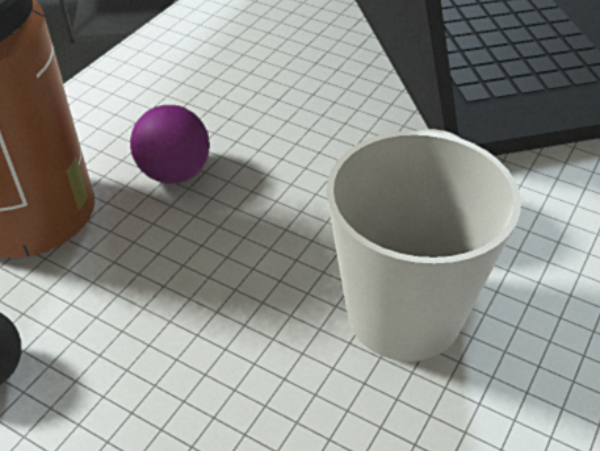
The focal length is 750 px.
**Question:** Check whether the distance from the camera to the cup @ [418, 217] is below 20 cm. Format: JSON
**Answer:** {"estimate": false}

**Question:** I'd like to know how much farther the laptop @ [532, 36] is than the spot at [411, 293] from where the camera is. I need it in cm. Format: JSON
**Answer:** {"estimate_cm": 23.0}

**Question:** From this vantage point, how far off is the spot at [75, 225] (cm)? Format: JSON
**Answer:** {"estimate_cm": 41.2}

**Question:** The spot at [8, 353] — depth (cm)? Format: JSON
**Answer:** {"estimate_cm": 33.7}

**Question:** Check which of the spot at [43, 113] and the spot at [112, 26] is farther from the camera. Format: JSON
**Answer:** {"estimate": "spot at [112, 26]"}

